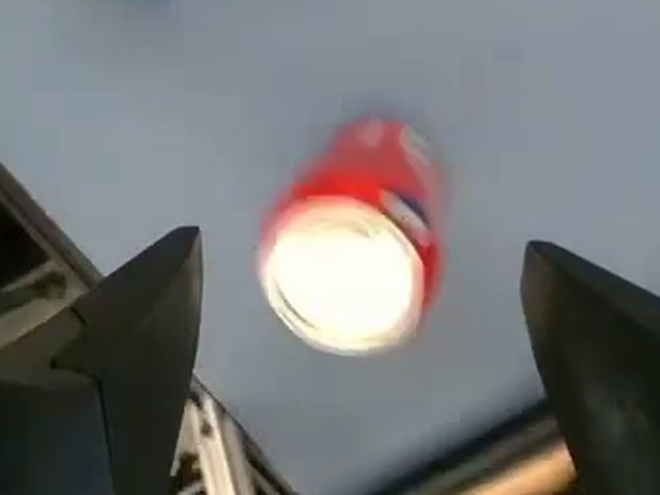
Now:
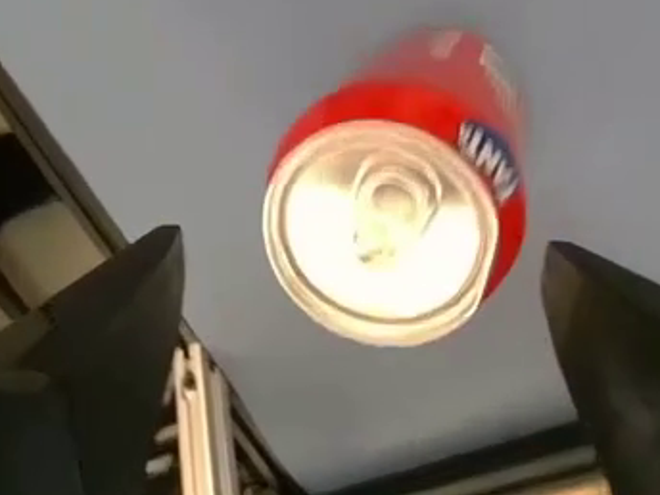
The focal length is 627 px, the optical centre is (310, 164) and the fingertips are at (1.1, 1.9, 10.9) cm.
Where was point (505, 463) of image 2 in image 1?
[476, 454]
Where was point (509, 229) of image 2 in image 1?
[431, 265]
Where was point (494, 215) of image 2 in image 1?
[418, 259]
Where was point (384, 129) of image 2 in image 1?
[336, 205]
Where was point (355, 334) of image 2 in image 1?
[334, 349]
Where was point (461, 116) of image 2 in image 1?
[388, 191]
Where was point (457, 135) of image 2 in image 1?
[386, 205]
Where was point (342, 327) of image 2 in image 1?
[326, 345]
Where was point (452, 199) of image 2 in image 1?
[389, 251]
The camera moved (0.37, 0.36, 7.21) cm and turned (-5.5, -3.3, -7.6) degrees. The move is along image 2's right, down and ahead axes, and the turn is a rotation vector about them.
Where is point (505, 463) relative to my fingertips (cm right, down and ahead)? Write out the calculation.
Same point in image 1: (476, 454)
Lens distortion: small
Without the rotation = (476, 454) rotated by (5.5, 3.3, 7.6) degrees = (472, 409)
Disparity in y = 409 - 463 = -54 px
Pixels from centre = 409 - 164 = 245 px
Depth = (focal length * move down - pixels from centre * move ahead) / disparity = (627 * 0.36 - 245 * 7.21) / (-54) = (225.72 - 1766.45) / (-54) = -1540.73 / (-54) = 28.5 cm
Right of the camera: about 9.0 cm
Down from the camera: about 13.7 cm
From the fingertips = (right, down, depth) - fingertips = (9.0, 13.7, 28.5) - (1.1, 1.9, 10.9) = (7.9, 11.8, 17.6) cm
Is that point where the fingertips would close? no
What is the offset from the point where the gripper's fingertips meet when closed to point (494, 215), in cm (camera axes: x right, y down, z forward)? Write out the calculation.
Same point in image 1: (418, 259)
Lens distortion: small
Without the rotation = (418, 259) rotated by (5.5, 3.3, 7.6) degrees = (445, 215)
Disparity in x = 445 - 494 = -49 px
Pixels from centre = 445 - 310 = 135 px
Depth = (focal length * move right - pixels from centre * move ahead) / disparity = (627 * 0.37 - 135 * 7.21) / (-49) = (231.99 - 973.35) / (-49) = -741.36 / (-49) = 15.1 cm
Right of the camera = (x - centre x) * depth / focal length = (494 - 310) * 15.1 / 627 = 4.4 cm
Down from the camera = (y - centre y) * depth / focal length = (215 - 164) * 15.1 / 627 = 1.2 cm
From the fingertips = (right, down, depth) - fingertips = (4.4, 1.2, 15.1) - (1.1, 1.9, 10.9) = (3.3, -0.7, 4.2) cm
Is that point where the fingertips would close? no
